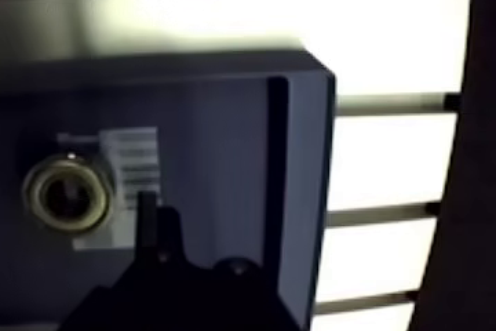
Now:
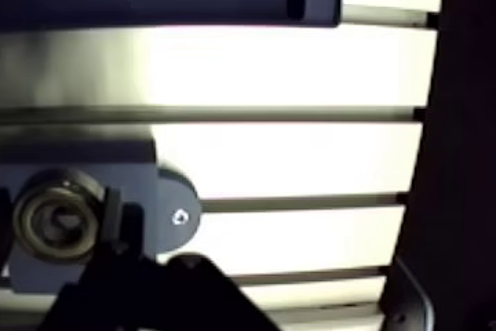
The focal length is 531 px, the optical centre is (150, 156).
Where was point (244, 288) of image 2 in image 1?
out of view
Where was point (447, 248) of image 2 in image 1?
[459, 283]
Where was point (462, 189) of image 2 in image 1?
[473, 227]
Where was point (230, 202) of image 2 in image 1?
out of view
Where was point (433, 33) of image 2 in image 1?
[410, 304]
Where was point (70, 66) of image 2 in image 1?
out of view
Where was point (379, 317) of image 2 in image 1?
out of view
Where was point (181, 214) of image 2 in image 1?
out of view
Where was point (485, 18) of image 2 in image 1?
out of view
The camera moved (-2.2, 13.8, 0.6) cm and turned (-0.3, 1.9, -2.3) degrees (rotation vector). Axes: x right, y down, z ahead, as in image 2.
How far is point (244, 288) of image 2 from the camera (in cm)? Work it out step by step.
Same point in image 1: out of view, so can't triangulate
Estimated depth ≈ 29.4 cm
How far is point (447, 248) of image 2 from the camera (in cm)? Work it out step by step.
Same point in image 1: (459, 283)
Lens distortion: too large to triangulate
Estimated depth ≈ 143.7 cm
